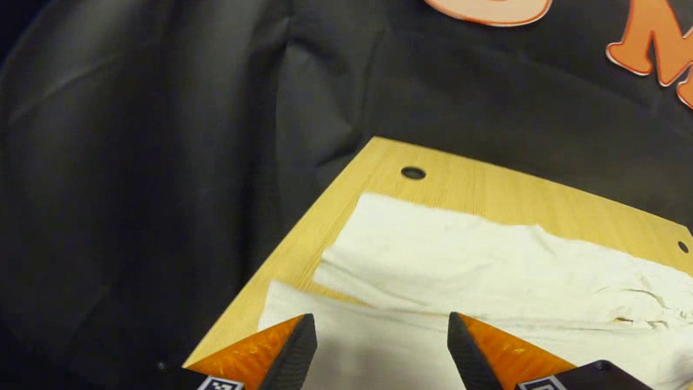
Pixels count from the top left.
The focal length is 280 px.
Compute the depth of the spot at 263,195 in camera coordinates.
71.1 cm
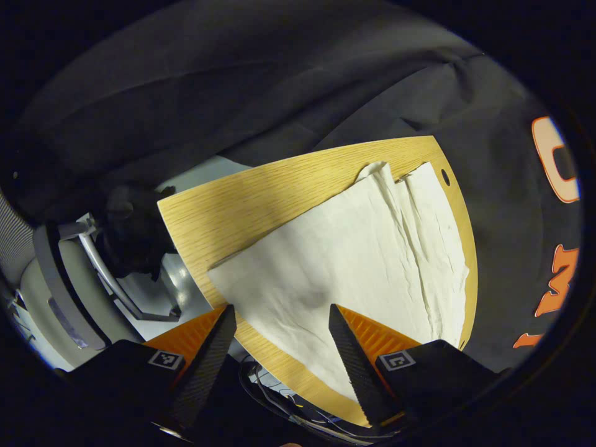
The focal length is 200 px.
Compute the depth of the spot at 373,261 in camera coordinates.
21.2 cm
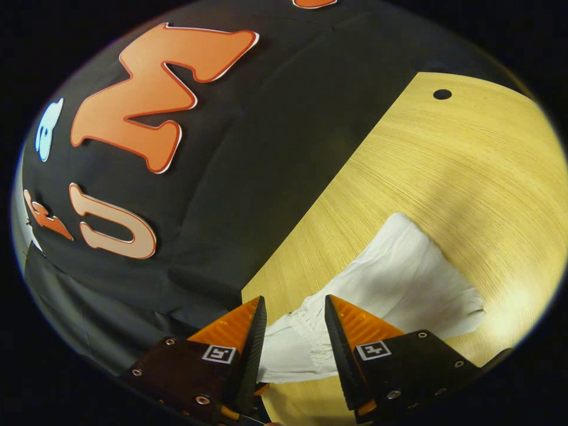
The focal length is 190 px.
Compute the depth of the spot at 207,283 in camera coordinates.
56.8 cm
